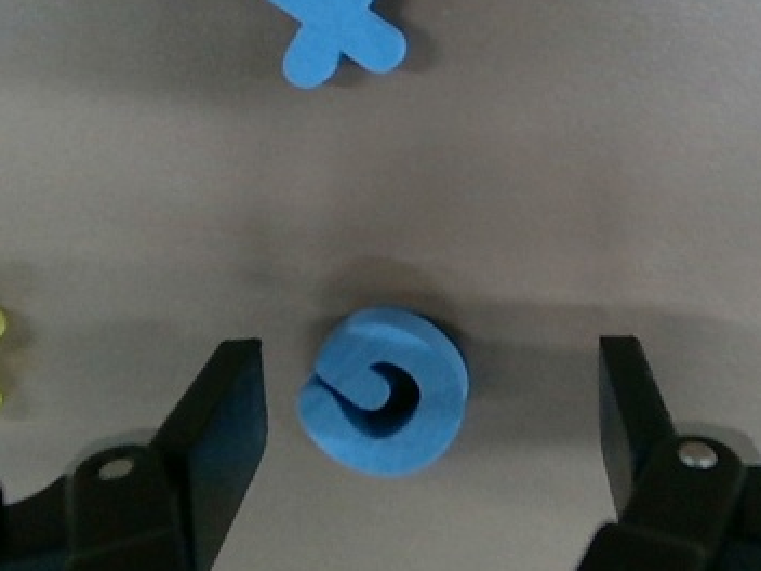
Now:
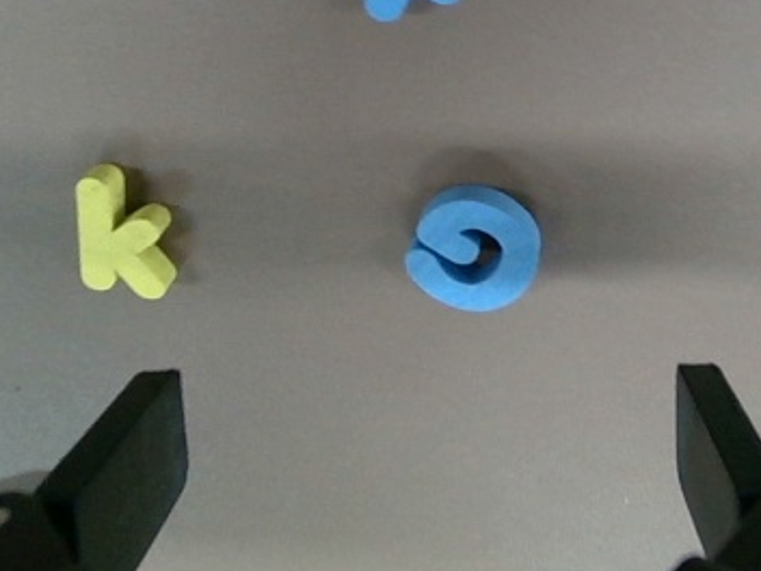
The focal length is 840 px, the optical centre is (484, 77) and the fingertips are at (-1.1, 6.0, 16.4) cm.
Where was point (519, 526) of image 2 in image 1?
out of view
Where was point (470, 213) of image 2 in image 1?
[384, 341]
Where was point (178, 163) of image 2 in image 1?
[27, 254]
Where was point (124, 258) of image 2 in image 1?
out of view
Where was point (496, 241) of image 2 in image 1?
[413, 381]
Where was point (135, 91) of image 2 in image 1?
out of view
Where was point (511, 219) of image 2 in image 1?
[434, 354]
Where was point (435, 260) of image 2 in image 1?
[335, 402]
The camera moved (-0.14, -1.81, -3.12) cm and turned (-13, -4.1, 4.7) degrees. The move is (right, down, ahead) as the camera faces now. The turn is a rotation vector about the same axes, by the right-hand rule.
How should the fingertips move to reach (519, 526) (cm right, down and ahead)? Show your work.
In image 1: out of view, so can't triangulate
Depth ~ 24.6 cm
Right of the camera ~ 1.0 cm
Down from the camera ~ 13.3 cm
Offset = (right, down, depth) - fingertips = (1.0, 13.3, 24.6) - (-1.1, 6.0, 16.4) = (2.1, 7.3, 8.2) cm
Between the fingers? no
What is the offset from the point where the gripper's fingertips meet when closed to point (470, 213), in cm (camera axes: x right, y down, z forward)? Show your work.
In image 1: (384, 341)
Lens distortion: small
With the camera's turn undone = (384, 341) rotated by (13, 4.1, -4.7) degrees = (461, 146)
Parallax in y = 146 - 213 = -67 px
Pixels from centre = 146 - 77 = 69 px
Depth = (focal length * move down - pixels from centre * move ahead) / parallax = (840 * (-1.81) - 69 * (-3.12)) / (-67) = (-1520.4 - (-215.28)) / (-67) = -1305.12 / (-67) = 19.5 cm
Right of the camera = (x - centre x) * depth / focal length = (470 - 484) * 19.5 / 840 = -0.3 cm
Down from the camera = (y - centre y) * depth / focal length = (213 - 77) * 19.5 / 840 = 3.2 cm
Offset = (right, down, depth) - fingertips = (-0.3, 3.2, 19.5) - (-1.1, 6.0, 16.4) = (0.8, -2.8, 3.1) cm
Between the fingers? no
